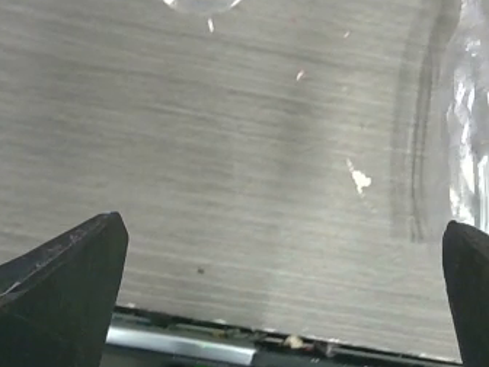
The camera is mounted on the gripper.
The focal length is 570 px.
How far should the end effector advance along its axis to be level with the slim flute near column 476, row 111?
15 centimetres.
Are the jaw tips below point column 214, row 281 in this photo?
No.
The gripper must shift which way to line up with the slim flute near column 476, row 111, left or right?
Right.
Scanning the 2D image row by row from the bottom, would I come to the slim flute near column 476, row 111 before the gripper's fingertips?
No.
